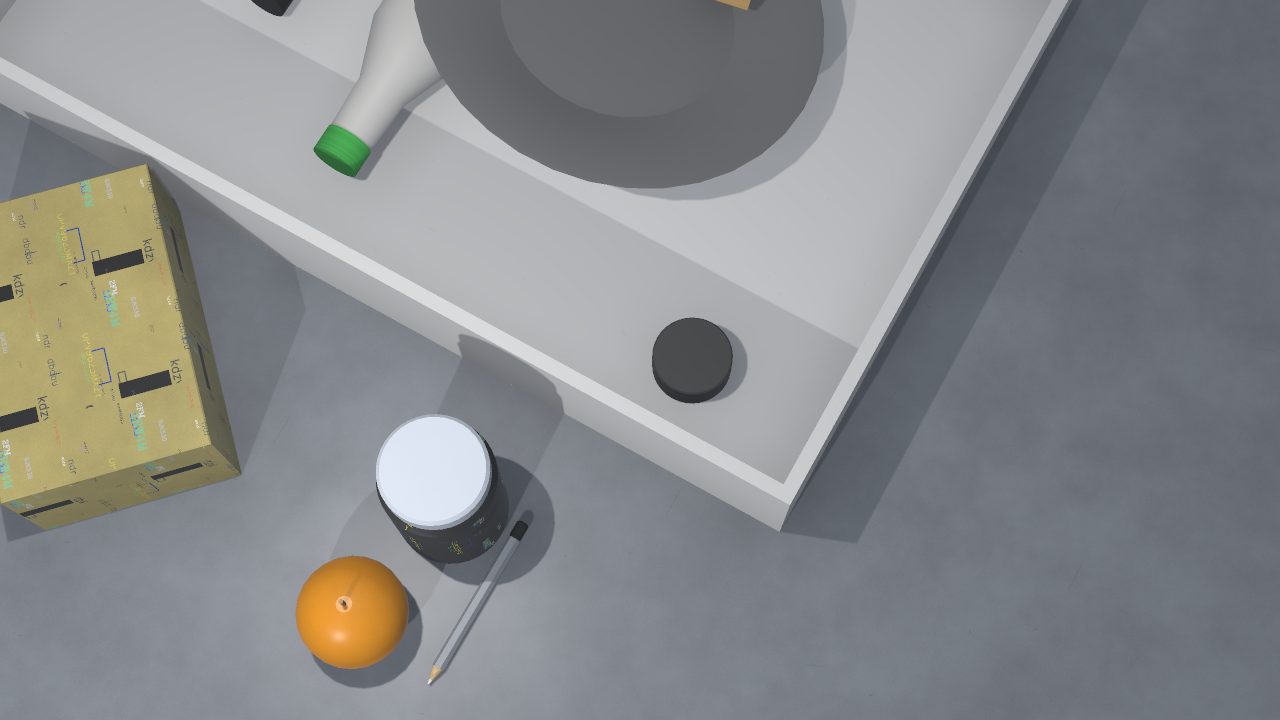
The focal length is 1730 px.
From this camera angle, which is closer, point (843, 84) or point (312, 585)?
point (312, 585)

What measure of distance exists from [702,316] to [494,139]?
0.174m

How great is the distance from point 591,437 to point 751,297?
0.130 meters

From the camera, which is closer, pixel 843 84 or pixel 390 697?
pixel 390 697

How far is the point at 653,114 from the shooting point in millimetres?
1037

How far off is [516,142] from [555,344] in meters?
0.127

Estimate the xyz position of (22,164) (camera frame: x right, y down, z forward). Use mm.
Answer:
(-387, -122, 1082)

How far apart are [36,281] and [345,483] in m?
0.209

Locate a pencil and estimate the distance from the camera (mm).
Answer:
(478,599), 995 mm

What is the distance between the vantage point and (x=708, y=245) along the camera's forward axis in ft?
3.484

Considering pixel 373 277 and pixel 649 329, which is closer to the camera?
pixel 373 277

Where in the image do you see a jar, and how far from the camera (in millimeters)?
[442, 488], 913 millimeters

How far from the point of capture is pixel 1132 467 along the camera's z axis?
3.359ft

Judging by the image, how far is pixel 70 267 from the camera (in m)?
0.981

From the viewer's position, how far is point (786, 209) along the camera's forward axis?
1.069 m

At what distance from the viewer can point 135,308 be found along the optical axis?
3.194 ft

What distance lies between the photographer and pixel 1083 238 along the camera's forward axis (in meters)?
1.066

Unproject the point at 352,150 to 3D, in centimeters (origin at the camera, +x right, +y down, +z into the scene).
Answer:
(-17.2, -12.6, 103.6)

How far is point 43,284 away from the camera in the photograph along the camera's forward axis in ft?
3.208
